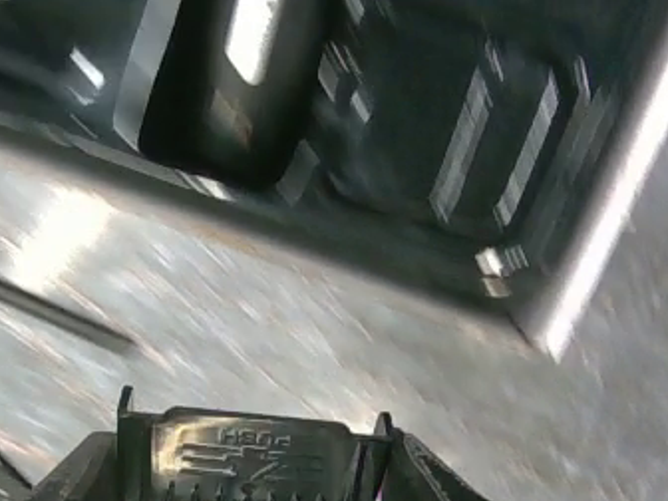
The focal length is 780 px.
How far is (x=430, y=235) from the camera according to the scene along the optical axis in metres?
0.211

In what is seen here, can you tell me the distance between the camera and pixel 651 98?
0.625 ft

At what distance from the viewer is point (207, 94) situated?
0.215 m

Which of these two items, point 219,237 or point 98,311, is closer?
point 219,237

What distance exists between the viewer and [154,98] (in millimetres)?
207

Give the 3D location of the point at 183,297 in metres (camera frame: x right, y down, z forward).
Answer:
(-0.052, 0.016, 0.266)

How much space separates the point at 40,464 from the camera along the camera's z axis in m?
0.279

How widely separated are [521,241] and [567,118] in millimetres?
32

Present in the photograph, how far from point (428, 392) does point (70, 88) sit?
0.486 feet

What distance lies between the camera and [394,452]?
0.458ft

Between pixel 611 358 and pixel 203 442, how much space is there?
16.8 cm

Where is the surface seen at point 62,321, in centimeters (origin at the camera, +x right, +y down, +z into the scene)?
(-9.7, 2.5, 27.0)

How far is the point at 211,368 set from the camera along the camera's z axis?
0.882 ft

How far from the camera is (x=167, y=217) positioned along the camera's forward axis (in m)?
0.208

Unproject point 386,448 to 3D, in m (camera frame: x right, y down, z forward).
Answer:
(0.010, 0.037, 0.142)

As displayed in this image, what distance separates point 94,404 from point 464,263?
0.148 meters

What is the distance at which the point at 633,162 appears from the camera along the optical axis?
0.192 m

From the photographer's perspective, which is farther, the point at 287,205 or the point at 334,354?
the point at 334,354

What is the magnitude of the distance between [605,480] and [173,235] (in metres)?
0.168

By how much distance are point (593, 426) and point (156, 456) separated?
0.579 feet

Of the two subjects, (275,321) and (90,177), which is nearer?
(90,177)
